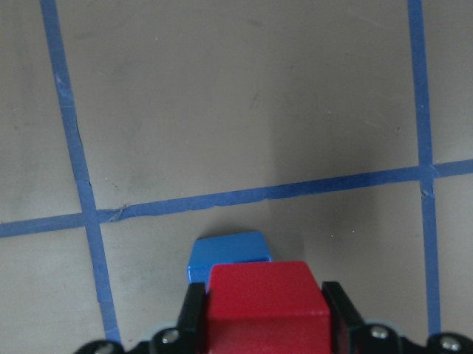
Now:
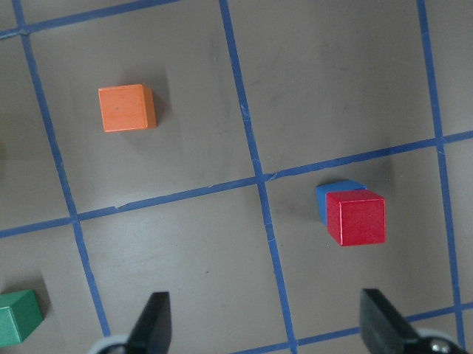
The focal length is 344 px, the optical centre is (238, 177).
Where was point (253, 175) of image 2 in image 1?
[77, 210]
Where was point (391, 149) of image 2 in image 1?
[337, 181]
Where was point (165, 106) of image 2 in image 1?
out of view
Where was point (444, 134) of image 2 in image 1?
[435, 161]
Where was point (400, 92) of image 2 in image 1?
[359, 77]
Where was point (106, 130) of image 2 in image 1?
out of view
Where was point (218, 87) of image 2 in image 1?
[12, 38]
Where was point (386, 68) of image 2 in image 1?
[337, 30]
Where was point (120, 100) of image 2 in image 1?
out of view
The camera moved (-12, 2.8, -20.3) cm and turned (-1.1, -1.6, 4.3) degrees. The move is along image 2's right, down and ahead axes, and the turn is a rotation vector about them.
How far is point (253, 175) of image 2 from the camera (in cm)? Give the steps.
Match in image 1: (77, 210)
Lens distortion: small
Corrected for the turn = (77, 210) rotated by (1.1, 1.6, -4.3) degrees = (91, 214)
Parallax in x = 91 − 253 = -162 px
Pixels from centre = 91 − 238 = -147 px
Depth = (focal length × move right − pixels from centre × move ahead) ÷ parallax = (344 × (-12) − (-147) × (-20.3)) ÷ (-162) = (-4128 − 2984.1) ÷ (-162) = -7112.1 ÷ (-162) = 43.9 cm
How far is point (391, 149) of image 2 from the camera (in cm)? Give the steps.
Match in image 1: (337, 181)
Lens distortion: small
Corrected for the turn = (337, 181) rotated by (1.1, 1.6, -4.3) degrees = (347, 167)
Parallax in x = 347 − 391 = -44 px
Pixels from centre = 347 − 238 = 109 px
Depth = (focal length × move right − pixels from centre × move ahead) ÷ parallax = (344 × (-12) − 109 × (-20.3)) ÷ (-44) = (-4128 − (-2212.7)) ÷ (-44) = -1915.3 ÷ (-44) = 43.5 cm
